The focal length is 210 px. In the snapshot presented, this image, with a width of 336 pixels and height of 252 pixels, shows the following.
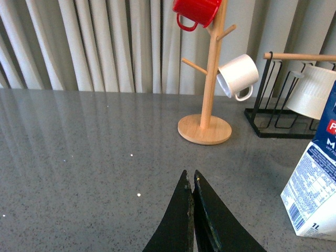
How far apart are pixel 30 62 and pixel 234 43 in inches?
24.83

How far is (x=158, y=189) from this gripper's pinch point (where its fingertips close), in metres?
0.26

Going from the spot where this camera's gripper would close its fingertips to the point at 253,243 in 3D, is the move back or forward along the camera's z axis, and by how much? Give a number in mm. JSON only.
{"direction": "back", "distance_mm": 42}

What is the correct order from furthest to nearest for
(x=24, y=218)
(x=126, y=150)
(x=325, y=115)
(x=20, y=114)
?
(x=20, y=114) > (x=126, y=150) > (x=24, y=218) > (x=325, y=115)

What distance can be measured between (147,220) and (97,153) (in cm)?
18.7

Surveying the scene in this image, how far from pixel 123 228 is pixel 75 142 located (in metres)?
0.24

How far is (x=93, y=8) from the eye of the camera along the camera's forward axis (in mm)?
563

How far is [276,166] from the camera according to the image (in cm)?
40.4

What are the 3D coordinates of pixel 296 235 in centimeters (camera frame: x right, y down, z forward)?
(17.5, 14.4, 28.2)

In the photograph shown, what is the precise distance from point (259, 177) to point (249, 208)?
8.0 cm

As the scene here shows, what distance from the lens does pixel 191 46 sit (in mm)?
609

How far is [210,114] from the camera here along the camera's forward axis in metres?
0.47

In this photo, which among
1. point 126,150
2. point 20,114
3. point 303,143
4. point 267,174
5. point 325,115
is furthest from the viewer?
point 20,114

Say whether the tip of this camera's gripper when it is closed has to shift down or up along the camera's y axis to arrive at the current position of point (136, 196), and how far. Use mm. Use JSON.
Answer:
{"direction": "down", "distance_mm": 86}

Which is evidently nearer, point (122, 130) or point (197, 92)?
point (122, 130)

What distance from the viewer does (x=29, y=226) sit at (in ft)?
0.91

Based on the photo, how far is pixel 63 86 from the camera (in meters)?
0.71

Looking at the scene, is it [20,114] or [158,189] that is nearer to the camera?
[158,189]

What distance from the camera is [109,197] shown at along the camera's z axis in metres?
0.32

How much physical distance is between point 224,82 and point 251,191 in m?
0.23

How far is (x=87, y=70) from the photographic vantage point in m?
0.67

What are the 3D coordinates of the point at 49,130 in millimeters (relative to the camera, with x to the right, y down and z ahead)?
(-278, 2, 489)

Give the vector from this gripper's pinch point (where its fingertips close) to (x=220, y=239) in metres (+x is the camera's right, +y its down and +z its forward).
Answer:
(0.006, 0.011, -0.042)

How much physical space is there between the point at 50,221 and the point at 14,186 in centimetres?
10.6

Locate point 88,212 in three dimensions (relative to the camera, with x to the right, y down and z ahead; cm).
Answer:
(-11.5, 12.0, 30.0)

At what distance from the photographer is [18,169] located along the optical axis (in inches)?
14.50

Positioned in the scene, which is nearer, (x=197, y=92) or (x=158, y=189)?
(x=158, y=189)
